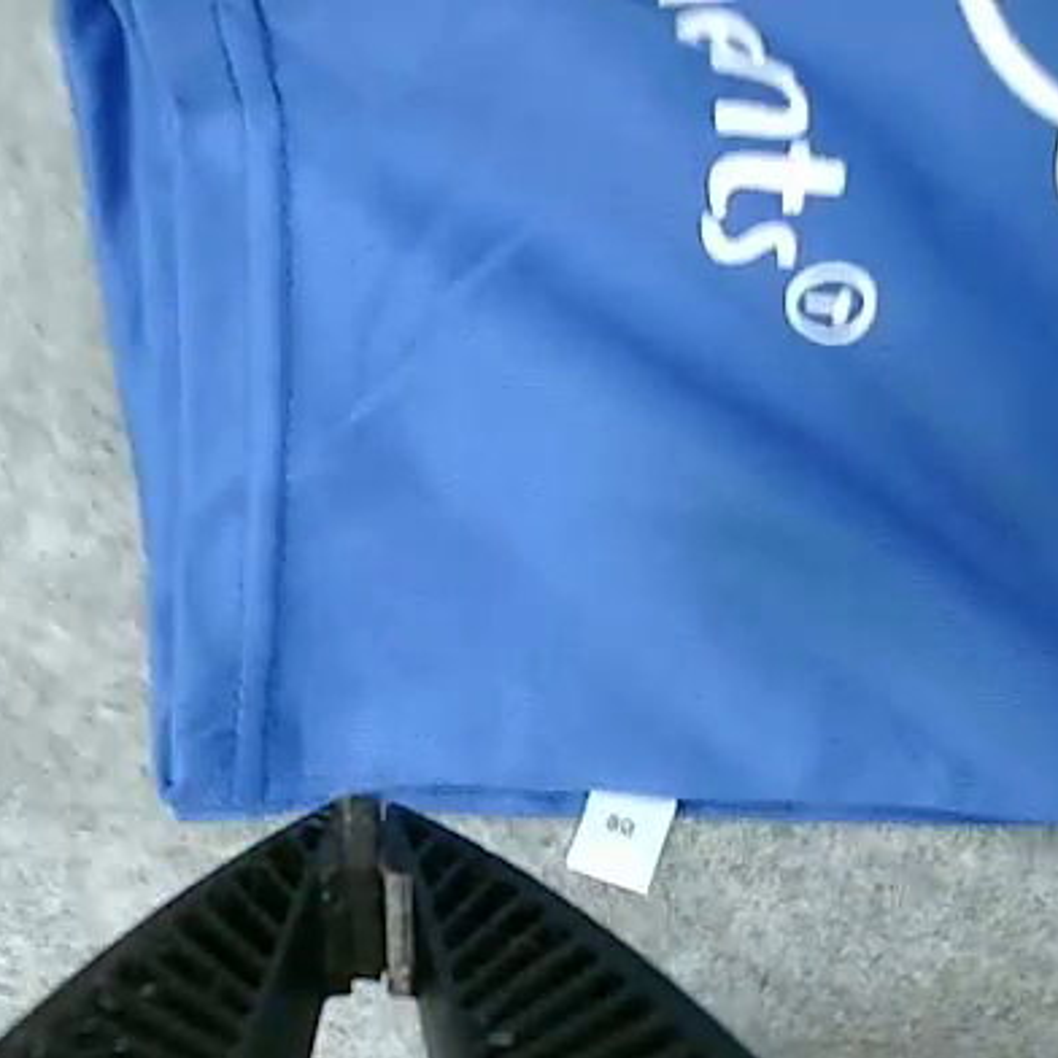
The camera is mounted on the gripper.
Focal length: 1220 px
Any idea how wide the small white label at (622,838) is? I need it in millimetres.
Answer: Around 15mm across.
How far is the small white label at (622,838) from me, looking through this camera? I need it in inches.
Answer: 8.4in.
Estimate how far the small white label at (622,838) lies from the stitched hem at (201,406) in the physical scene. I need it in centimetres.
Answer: 10.2cm
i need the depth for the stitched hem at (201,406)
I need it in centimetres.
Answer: Approximately 19.6cm.
